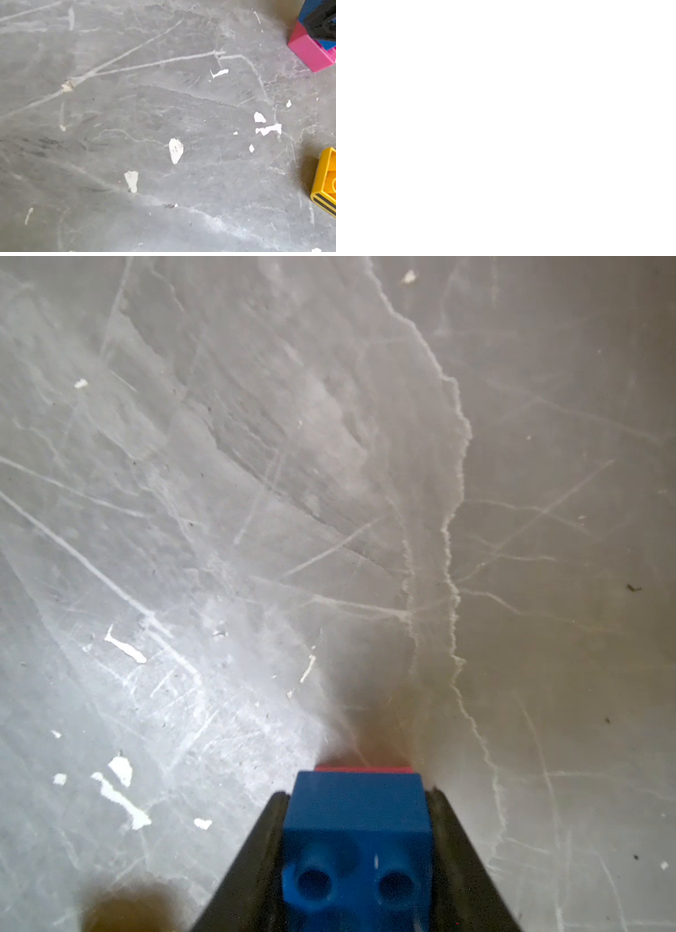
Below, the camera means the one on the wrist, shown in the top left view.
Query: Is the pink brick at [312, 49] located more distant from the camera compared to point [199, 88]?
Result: Yes
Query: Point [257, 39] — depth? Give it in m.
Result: Depth: 0.225 metres.
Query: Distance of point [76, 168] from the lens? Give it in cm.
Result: Point [76, 168] sits about 15.9 centimetres away.
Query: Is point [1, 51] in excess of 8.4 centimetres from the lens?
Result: Yes
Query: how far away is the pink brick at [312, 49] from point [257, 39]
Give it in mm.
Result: Straight line: 41 millimetres.
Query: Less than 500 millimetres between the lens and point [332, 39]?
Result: Yes
